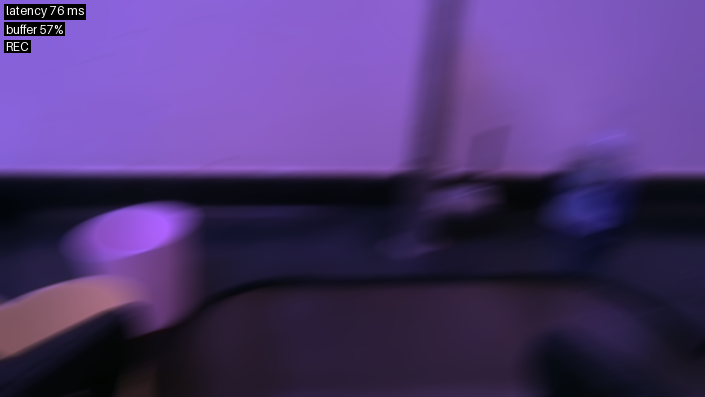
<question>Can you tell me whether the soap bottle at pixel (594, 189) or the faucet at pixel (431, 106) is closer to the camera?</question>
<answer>The faucet</answer>
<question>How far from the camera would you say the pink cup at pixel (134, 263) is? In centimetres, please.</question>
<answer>25.1 cm</answer>
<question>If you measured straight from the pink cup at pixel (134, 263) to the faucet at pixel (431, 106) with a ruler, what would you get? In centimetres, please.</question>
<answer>25.1 cm</answer>
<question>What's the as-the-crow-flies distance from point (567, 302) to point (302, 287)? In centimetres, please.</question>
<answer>23.5 cm</answer>
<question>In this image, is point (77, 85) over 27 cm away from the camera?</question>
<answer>Yes</answer>
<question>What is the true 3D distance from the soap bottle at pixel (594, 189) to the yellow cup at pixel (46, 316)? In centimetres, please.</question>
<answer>45.2 cm</answer>
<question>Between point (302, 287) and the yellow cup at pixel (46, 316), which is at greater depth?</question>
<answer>Point (302, 287)</answer>
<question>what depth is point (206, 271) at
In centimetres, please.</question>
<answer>33.7 cm</answer>
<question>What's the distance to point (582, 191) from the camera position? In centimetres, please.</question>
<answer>40.2 cm</answer>
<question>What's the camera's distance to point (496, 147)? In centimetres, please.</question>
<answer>45.0 cm</answer>
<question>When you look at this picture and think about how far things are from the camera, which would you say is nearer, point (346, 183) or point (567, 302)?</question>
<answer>Point (567, 302)</answer>
